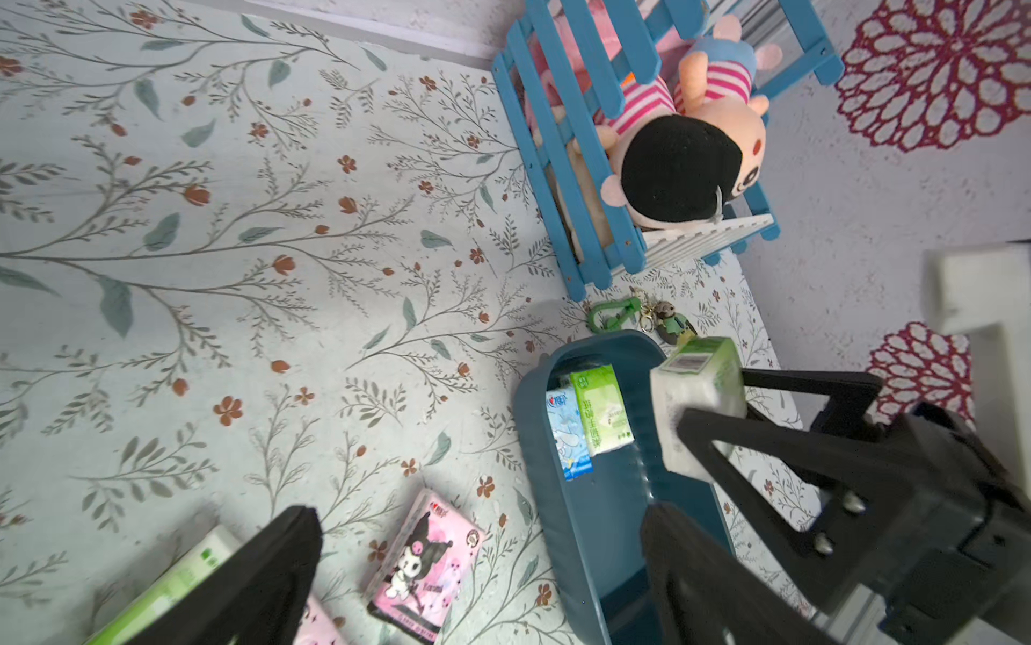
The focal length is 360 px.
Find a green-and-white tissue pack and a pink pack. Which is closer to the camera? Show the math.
Green-and-white tissue pack: pixel (696, 381), depth: about 18.6 cm
Pink pack: pixel (431, 556), depth: about 24.8 cm
Comparison: 18.6 < 24.8
Answer: green-and-white tissue pack
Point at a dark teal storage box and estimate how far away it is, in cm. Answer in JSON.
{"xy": [592, 509], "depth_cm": 34.3}
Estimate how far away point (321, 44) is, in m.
0.359
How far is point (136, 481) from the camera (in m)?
0.214
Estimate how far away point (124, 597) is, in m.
0.199
